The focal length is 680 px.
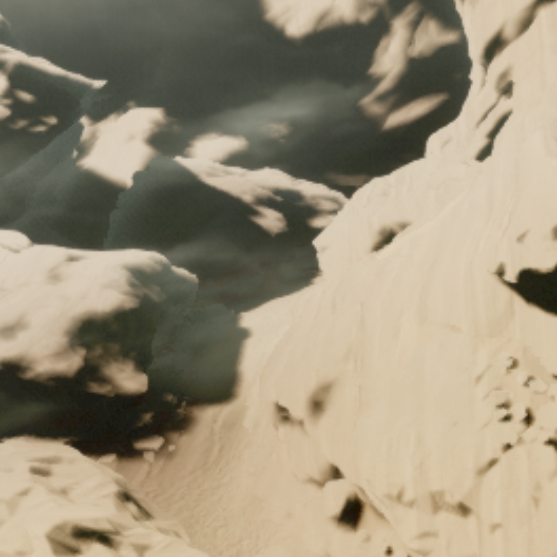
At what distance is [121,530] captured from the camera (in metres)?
16.7

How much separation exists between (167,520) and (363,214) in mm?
19086

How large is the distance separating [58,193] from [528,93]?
59.8 meters

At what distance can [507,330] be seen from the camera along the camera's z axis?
65.6ft

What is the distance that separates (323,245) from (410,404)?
19.5 meters

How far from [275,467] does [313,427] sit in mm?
3317

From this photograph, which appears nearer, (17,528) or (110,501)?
(17,528)

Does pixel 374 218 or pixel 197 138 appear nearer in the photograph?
pixel 374 218

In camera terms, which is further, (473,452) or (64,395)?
(64,395)

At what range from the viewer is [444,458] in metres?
17.2

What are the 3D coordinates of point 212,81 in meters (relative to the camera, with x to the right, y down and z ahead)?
(-6.78, -21.65, 87.93)

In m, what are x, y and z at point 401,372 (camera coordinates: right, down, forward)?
(4.06, 3.08, 21.72)

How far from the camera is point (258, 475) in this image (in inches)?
997

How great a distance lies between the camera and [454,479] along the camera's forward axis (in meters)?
16.6

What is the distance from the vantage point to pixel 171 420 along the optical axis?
30.4 metres

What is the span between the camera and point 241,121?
86.8m

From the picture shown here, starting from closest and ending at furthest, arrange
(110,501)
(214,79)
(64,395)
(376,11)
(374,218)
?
1. (110,501)
2. (64,395)
3. (374,218)
4. (376,11)
5. (214,79)

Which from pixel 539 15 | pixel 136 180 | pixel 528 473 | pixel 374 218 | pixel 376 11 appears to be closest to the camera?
pixel 528 473

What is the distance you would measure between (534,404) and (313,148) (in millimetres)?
67565

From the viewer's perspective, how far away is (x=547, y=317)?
18.6 meters

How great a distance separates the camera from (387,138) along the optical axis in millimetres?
81974

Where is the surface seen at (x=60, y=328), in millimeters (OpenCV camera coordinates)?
(-9448, 2526, 32230)

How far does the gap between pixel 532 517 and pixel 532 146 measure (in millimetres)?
13463
